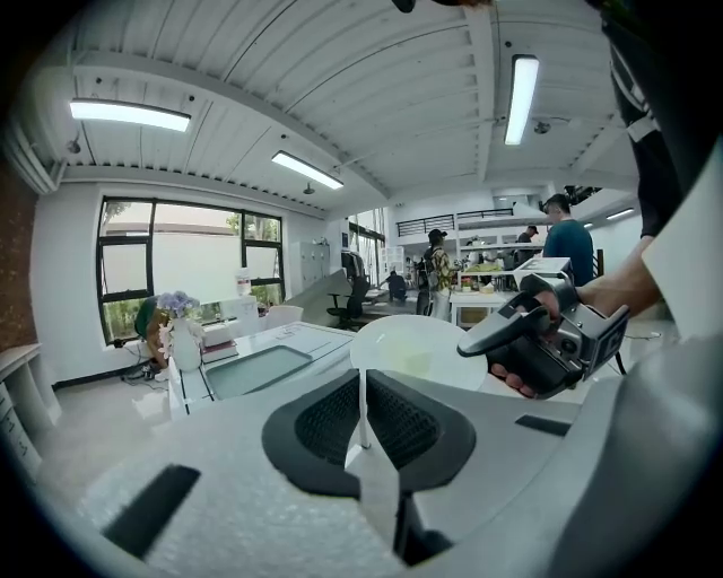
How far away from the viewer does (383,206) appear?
360.5 centimetres

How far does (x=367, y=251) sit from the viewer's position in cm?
560.5

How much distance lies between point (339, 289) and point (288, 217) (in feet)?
6.66

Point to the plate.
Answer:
(412, 346)

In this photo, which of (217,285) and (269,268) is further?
(269,268)

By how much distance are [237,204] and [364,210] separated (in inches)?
106.43

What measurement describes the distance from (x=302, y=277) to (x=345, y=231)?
7.882ft

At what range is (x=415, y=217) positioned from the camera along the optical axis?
19.986 ft

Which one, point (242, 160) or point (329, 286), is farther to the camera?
point (329, 286)

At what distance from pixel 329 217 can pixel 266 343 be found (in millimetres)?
4255

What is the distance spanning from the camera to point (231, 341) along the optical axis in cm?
64.2

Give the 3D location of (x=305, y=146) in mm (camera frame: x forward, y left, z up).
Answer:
(1876, 765, 1940)

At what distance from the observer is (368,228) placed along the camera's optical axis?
18.590 ft

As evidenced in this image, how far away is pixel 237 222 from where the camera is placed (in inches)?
111.31

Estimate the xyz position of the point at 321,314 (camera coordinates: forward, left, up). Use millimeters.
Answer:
(3174, 764, -514)

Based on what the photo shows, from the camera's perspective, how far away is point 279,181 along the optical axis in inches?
104.49

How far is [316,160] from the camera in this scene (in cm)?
224.6

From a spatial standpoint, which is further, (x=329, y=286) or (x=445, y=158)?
(x=329, y=286)
